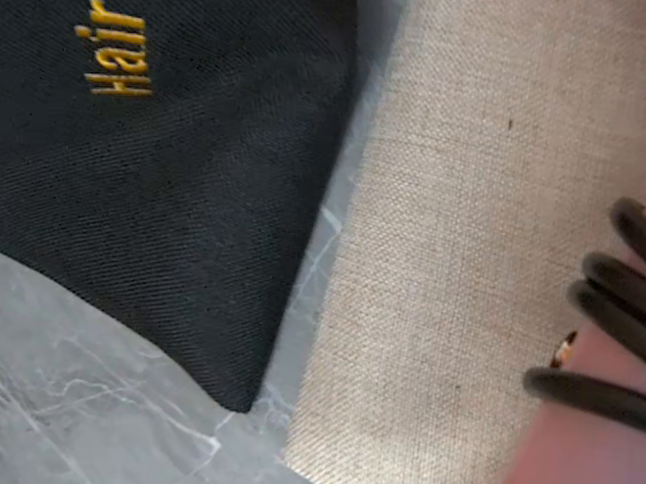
Input: Need to know the nearer one: the spot at pixel (261, 111) or the spot at pixel (42, 242).
Output: spot at pixel (261, 111)
Input: Now find how far the spot at pixel (377, 55) is from the spot at pixel (167, 199). Report lengths in cm. A rough figure will do.
Output: 7
Input: I want to know how far the spot at pixel (384, 196) is from the camera. Report lengths in cm. A rough figure will do.
Output: 18
Input: Guess how far the spot at pixel (263, 148) is from the lens. Report lengths in cm. A rough figure will do.
Output: 18
Input: Camera distance of the spot at pixel (167, 199) in cm? A rough figure will do.
Output: 19
Input: Compute the norm of the vector from the spot at pixel (384, 196) to the spot at pixel (263, 148). Report lengths in cm. A rough figure will do.
Output: 3
Input: Give me the direct distance from the spot at pixel (429, 219) to the spot at pixel (42, 242). Report lengths in cm. A rough figure will do.
Output: 11
